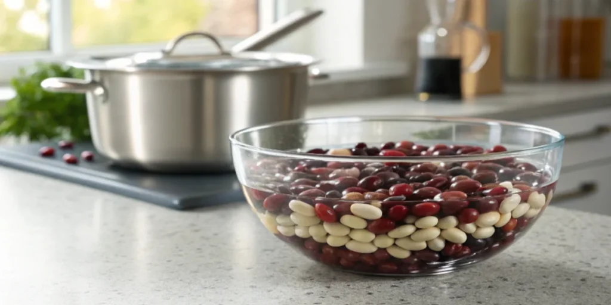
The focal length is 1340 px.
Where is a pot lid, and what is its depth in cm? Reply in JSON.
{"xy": [196, 61], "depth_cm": 147.2}
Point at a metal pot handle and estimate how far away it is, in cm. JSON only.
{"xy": [191, 34], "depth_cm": 145.6}
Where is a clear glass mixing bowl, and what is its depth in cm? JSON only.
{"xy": [399, 187], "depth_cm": 104.4}
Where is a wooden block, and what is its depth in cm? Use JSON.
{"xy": [488, 69], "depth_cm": 241.8}
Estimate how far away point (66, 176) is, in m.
1.447
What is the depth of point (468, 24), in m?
2.349
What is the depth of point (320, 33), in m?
2.484
